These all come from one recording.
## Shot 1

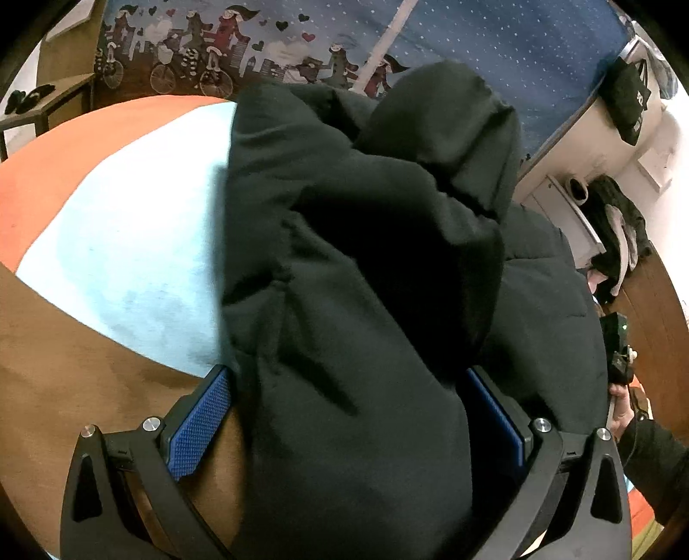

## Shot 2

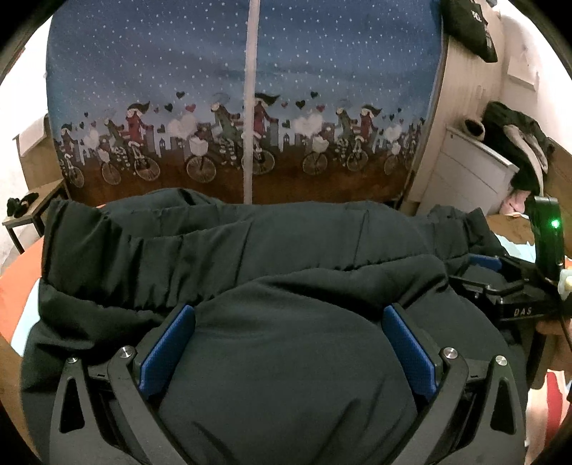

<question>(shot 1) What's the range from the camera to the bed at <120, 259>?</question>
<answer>Approximately 89mm.</answer>
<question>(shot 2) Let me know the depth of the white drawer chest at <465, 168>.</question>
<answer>The camera is 732mm from the white drawer chest at <465, 168>.</answer>
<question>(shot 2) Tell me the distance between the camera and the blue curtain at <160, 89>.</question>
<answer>Estimated at 417mm.</answer>
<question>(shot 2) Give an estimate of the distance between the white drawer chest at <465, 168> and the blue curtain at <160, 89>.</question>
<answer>Around 1221mm.</answer>
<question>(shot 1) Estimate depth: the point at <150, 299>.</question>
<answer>It's about 95mm away.</answer>
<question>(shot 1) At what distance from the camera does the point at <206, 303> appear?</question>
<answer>It's roughly 112mm from the lens.</answer>
